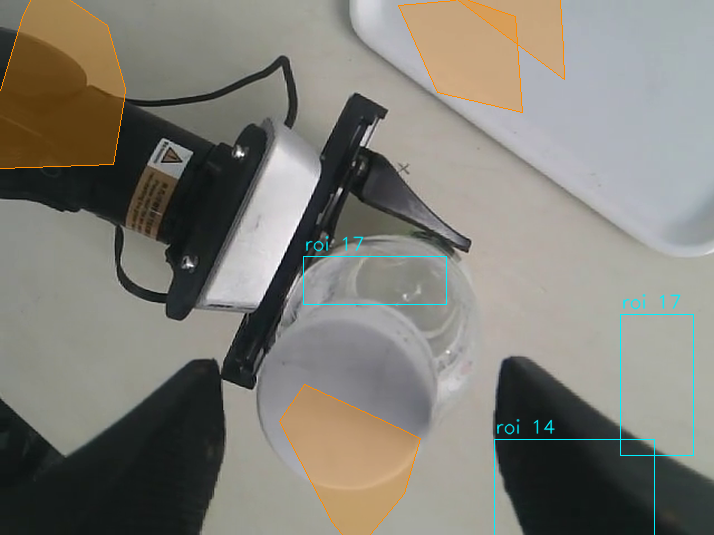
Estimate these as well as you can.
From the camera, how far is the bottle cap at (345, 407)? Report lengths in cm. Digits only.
11.7
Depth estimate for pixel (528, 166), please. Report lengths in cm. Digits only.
33.2
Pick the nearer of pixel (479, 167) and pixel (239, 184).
pixel (239, 184)
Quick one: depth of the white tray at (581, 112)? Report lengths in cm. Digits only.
32.2
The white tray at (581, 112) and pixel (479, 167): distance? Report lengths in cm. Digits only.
6.5
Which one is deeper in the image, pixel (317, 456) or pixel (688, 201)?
pixel (688, 201)
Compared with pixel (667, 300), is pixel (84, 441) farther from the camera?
Yes.
